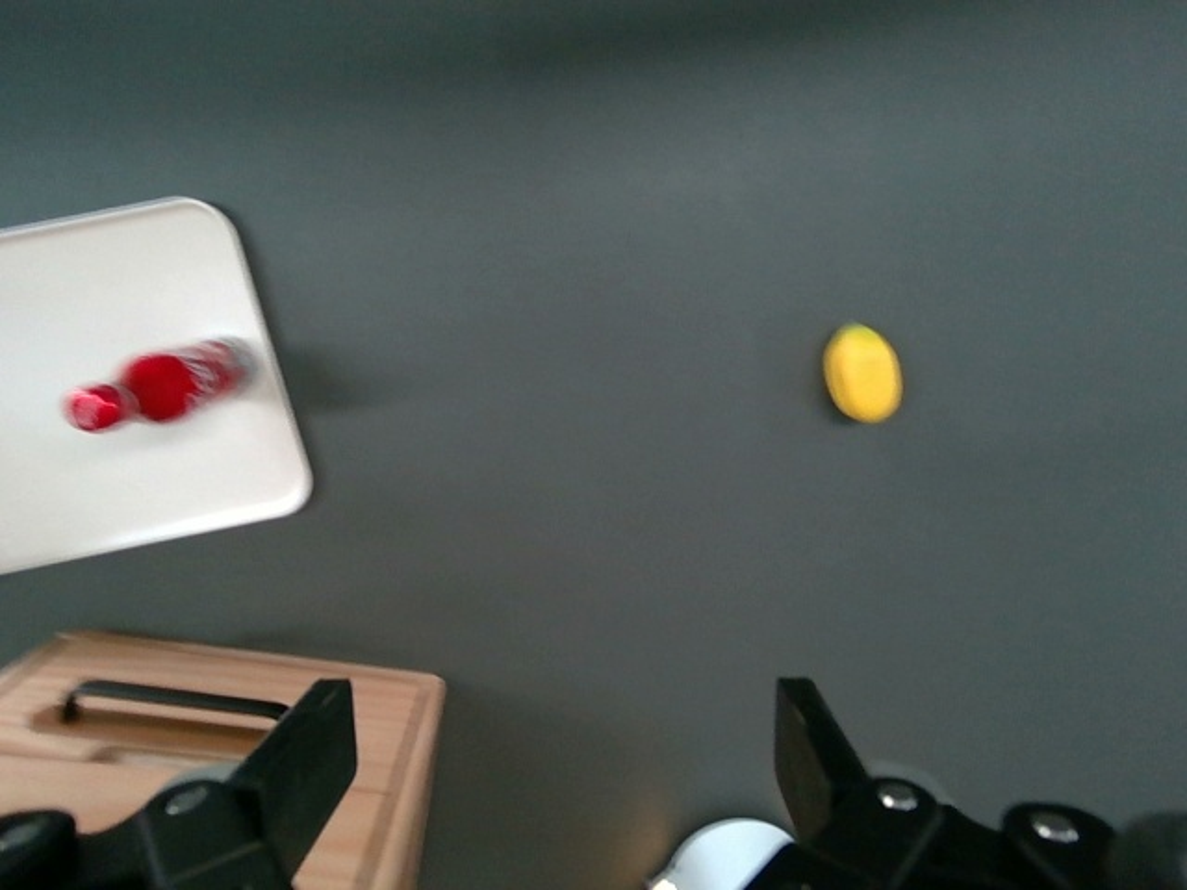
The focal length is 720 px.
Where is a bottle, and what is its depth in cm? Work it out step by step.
Location: (158, 388)
Endpoints: (151, 355), (167, 422)
Size in pixels = √((167 − 151)² + (422 − 355)²) = 69 px
Actual size ≈ 4.7 cm
Distance = focal length × actual size ÷ size in pixels = 720 × 4.7 ÷ 69 = 49.0 cm
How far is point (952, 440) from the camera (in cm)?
67.0
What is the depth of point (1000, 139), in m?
0.614
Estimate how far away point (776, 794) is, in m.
0.737
